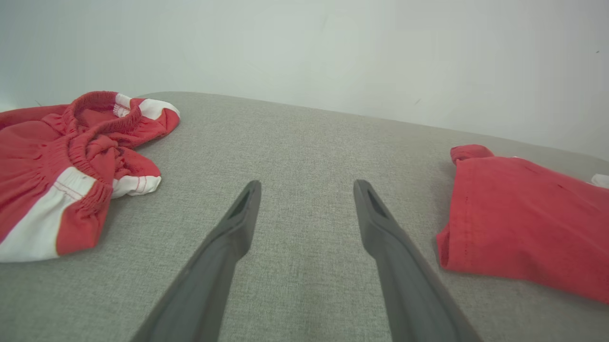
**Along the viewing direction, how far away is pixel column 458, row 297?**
16.4 centimeters

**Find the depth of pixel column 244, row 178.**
22.9 centimeters

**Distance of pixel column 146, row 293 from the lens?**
14.4 centimeters

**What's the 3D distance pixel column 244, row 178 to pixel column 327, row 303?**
13.8 centimeters

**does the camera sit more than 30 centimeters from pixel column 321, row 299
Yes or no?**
no

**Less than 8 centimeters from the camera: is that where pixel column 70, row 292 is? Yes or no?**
no

